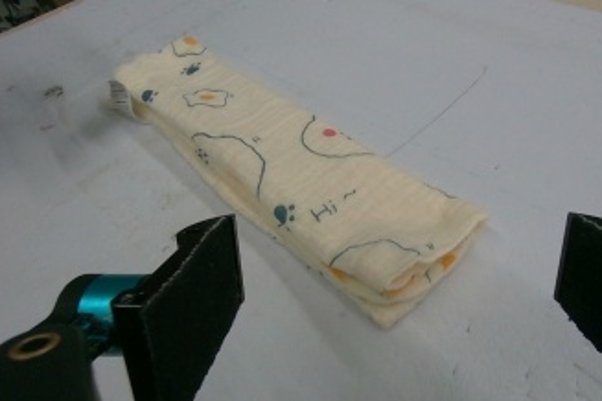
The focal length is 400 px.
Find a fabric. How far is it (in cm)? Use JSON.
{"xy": [374, 227], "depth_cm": 18.0}
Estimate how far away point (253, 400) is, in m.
0.165
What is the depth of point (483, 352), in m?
0.166
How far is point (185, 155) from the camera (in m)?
0.265
